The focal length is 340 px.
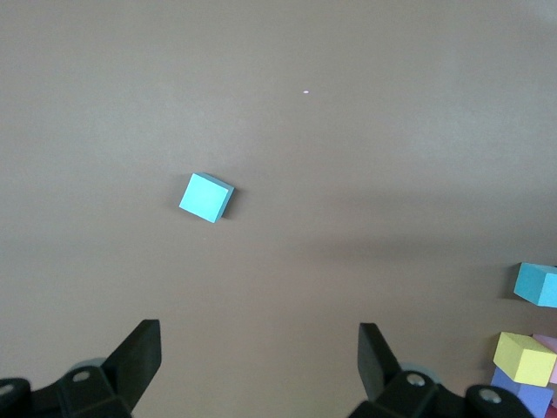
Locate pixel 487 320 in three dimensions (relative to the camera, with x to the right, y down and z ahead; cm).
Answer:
(38.6, 20.2, 62.5)

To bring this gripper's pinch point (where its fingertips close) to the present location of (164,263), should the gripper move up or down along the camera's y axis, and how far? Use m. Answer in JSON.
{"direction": "down", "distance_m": 0.030}

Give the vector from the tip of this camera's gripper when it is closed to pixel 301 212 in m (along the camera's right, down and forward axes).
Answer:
(0.046, -0.062, 0.431)

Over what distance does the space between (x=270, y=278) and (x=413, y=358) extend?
1.035 feet

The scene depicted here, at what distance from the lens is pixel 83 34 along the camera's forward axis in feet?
1.807

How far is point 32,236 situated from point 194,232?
29.4cm

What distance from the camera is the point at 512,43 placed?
0.550 metres

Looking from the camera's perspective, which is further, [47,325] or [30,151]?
[47,325]

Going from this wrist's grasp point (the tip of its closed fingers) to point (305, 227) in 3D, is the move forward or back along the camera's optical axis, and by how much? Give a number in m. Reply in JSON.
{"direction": "forward", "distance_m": 0.435}

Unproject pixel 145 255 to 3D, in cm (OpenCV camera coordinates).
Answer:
(-24.5, 7.8, 60.8)

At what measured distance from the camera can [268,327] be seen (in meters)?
0.629

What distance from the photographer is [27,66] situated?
0.559 meters

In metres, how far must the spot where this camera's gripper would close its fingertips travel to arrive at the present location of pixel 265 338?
0.499

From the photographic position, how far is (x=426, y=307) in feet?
2.038

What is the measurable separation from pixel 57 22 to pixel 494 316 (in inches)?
36.20

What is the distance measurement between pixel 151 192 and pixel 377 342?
538mm

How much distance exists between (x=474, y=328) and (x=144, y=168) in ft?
2.202

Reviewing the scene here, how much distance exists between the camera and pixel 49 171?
58.6 cm

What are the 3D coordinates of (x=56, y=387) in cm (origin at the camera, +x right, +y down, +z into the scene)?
(-6.9, 5.4, 10.3)

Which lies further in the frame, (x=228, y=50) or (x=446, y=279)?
(x=446, y=279)

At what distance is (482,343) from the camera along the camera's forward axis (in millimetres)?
632

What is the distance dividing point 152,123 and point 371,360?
552 millimetres

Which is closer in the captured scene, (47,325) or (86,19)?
(86,19)

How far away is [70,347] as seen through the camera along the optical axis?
637mm

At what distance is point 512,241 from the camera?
60.2cm
